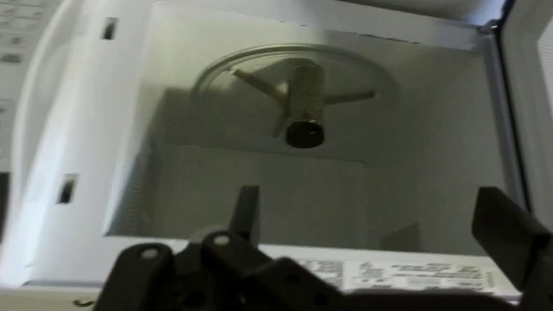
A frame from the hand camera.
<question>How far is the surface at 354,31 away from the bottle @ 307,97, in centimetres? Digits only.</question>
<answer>8.9</answer>
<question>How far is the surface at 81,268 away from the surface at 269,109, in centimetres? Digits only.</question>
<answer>34.1</answer>
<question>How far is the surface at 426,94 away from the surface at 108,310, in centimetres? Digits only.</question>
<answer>50.2</answer>
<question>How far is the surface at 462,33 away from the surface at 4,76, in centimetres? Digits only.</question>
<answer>43.2</answer>
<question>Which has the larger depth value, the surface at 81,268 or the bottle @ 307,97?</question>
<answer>bottle @ 307,97</answer>
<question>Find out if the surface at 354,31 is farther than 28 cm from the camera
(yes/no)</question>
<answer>yes</answer>
